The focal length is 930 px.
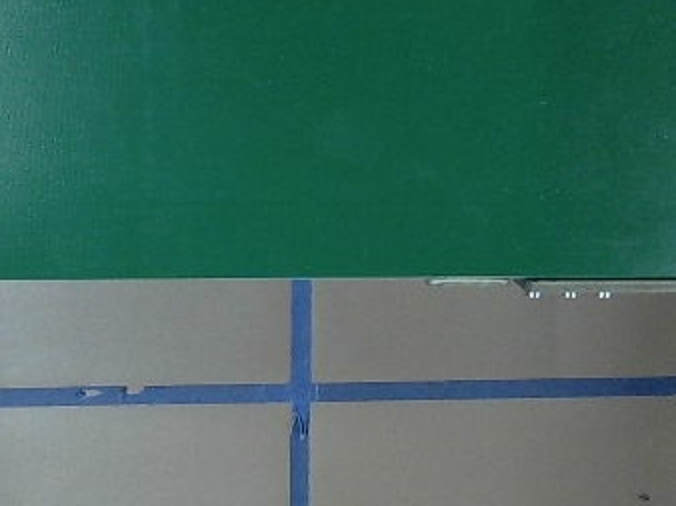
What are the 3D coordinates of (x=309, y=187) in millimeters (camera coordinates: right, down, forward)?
(-12, -26, 376)

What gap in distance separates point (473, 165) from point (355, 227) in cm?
5.2

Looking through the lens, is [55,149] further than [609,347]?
No

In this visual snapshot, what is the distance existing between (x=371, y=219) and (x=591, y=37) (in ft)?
0.353

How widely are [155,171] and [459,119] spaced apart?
121 millimetres

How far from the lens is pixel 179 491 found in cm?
47.3

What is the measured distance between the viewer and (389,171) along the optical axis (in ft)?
1.237

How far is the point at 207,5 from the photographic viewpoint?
359 mm

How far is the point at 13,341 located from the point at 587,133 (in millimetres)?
282

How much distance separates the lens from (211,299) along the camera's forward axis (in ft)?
1.487

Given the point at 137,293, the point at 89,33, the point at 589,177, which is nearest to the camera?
the point at 89,33

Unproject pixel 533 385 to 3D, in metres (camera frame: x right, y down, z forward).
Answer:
(0.097, 0.067, 0.477)

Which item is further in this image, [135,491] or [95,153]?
[135,491]

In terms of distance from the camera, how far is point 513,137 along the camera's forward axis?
37.9 centimetres

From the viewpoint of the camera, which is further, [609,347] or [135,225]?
[609,347]

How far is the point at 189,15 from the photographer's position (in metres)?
0.360

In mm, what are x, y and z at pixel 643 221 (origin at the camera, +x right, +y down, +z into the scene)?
(121, -12, 388)

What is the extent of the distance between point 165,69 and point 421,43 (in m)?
0.099

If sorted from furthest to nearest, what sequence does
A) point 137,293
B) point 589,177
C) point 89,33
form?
point 137,293 > point 589,177 > point 89,33

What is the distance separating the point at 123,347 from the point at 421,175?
0.177 m

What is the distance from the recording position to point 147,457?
46.8 centimetres

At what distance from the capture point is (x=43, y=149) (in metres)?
0.364

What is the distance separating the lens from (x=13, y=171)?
365 millimetres
